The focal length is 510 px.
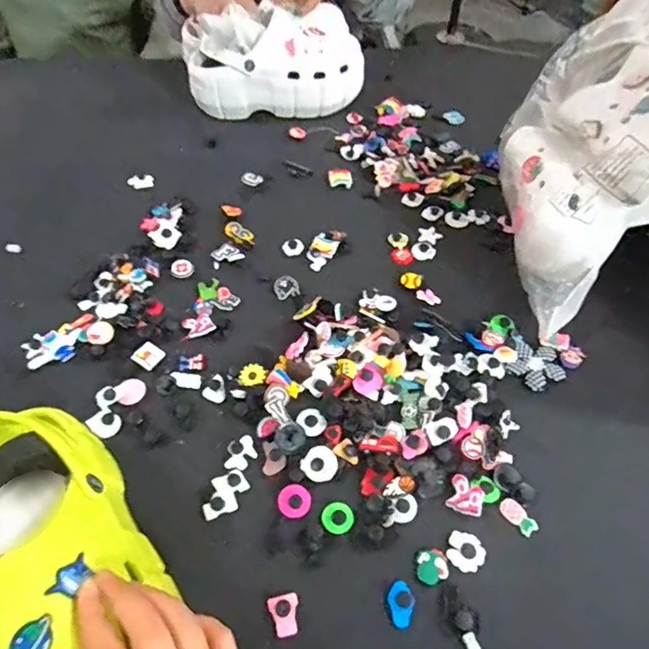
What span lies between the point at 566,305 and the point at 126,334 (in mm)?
437

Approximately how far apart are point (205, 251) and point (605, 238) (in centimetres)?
41.0

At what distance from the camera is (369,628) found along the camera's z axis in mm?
358

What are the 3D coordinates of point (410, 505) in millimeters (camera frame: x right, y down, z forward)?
(70, 146, 408)

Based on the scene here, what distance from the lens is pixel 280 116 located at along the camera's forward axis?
30.08 inches

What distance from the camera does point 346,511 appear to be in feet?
1.328

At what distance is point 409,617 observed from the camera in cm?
36.1

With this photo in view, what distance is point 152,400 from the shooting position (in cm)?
46.9

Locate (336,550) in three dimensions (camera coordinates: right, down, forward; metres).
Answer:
(0.009, 0.175, 0.390)

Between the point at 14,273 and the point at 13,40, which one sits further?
the point at 13,40

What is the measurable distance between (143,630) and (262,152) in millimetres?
614

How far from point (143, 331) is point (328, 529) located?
0.270m

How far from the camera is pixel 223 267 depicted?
57.8 cm

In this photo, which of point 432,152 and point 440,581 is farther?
point 432,152

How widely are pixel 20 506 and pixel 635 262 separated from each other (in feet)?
1.923

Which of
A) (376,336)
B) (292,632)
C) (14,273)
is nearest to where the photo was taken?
(292,632)

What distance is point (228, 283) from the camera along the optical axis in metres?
0.563

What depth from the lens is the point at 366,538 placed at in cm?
39.4

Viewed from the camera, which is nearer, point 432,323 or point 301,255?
point 432,323

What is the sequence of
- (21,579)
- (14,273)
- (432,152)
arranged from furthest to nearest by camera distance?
(432,152), (14,273), (21,579)

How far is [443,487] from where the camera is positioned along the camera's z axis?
16.52 inches

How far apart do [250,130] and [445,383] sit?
0.508 meters

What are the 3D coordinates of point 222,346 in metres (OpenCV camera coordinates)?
(-0.103, 0.022, 0.508)
